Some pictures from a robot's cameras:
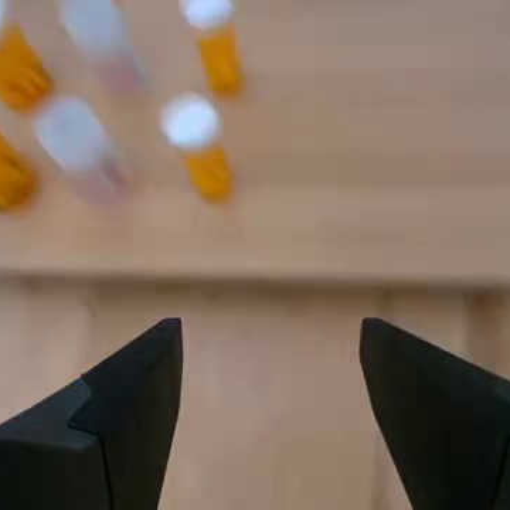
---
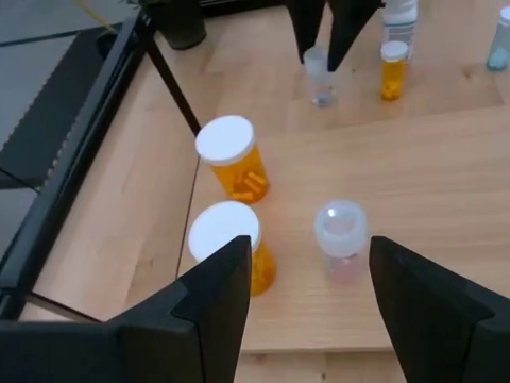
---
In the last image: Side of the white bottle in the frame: right.
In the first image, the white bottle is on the left.
